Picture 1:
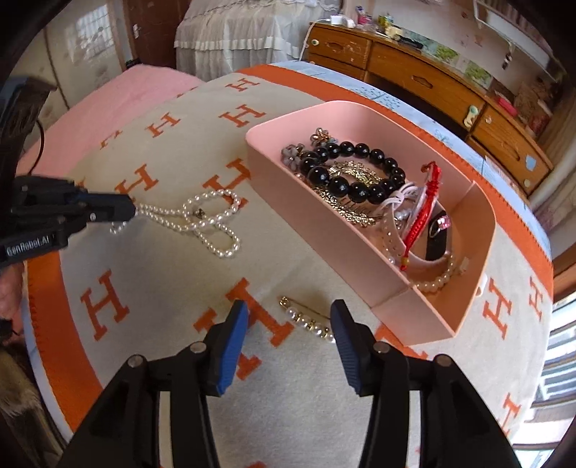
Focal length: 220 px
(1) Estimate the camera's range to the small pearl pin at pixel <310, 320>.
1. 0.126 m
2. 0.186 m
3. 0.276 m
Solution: 1
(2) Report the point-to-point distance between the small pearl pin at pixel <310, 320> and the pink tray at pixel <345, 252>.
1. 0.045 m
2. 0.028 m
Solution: 1
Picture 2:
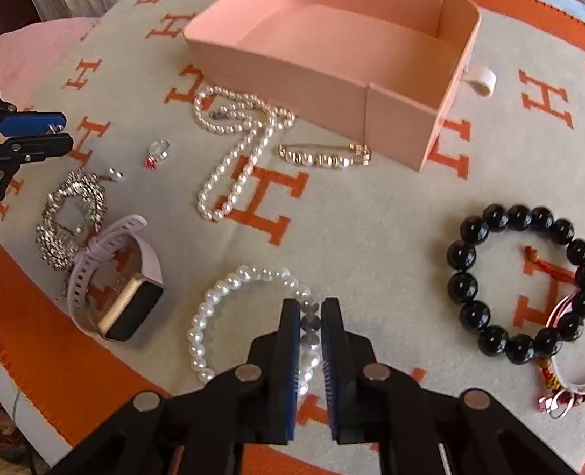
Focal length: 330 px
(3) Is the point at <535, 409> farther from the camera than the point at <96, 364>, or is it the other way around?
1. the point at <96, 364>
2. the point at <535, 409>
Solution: 1
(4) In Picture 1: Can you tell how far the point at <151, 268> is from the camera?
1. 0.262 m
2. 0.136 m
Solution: 2
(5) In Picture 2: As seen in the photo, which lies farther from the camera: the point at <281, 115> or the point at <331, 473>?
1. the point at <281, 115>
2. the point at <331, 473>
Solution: 1
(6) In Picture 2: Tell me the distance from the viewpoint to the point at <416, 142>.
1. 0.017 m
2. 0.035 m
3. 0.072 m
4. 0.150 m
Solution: 4
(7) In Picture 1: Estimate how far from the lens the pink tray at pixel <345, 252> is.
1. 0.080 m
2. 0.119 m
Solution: 2
